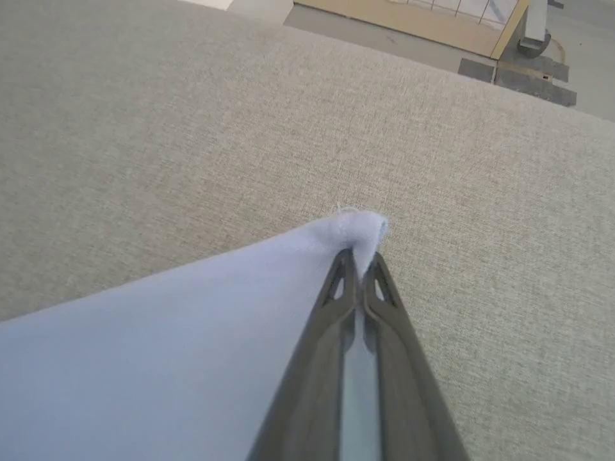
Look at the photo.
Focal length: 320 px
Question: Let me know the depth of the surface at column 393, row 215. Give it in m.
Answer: 0.161

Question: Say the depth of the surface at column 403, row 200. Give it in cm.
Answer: 16.3

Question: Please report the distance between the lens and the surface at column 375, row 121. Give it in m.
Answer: 0.185

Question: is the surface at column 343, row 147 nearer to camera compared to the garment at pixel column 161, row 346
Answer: no

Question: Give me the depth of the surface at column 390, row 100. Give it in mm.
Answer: 191

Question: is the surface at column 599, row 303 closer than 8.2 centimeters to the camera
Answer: no

